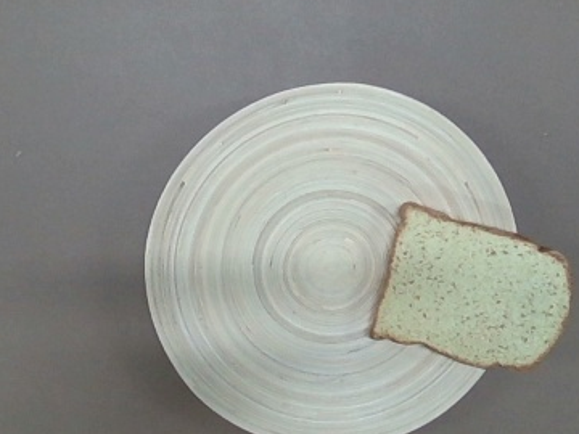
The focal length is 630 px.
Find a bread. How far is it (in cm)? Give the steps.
Position in the image: (473, 309)
Edge pixels: (388, 270), (566, 321)
Apparent size = √((566 - 388)² + (321 - 270)²) = 185 px
True size ≈ 14.0 cm
Depth = focal length × true size / apparent size = 630 × 14.0 / 185 = 47.7 cm
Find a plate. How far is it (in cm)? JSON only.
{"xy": [283, 280], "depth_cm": 52.6}
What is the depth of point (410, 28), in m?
0.501
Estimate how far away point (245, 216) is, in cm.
51.1
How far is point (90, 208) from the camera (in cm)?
52.2
